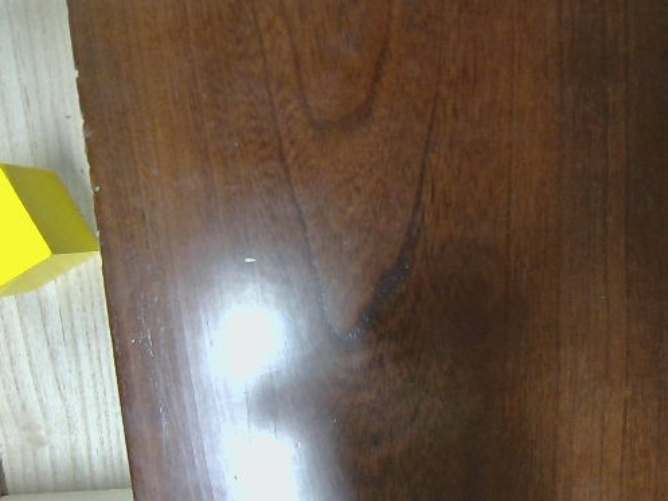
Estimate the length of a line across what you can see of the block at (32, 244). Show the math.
Physical span ~ 6.6 cm
Edge pixels: (32, 168), (32, 290)
Span in pixels = 290 - 168 = 122 px
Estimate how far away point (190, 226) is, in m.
0.260
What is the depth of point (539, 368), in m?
0.269
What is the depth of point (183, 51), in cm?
25.0
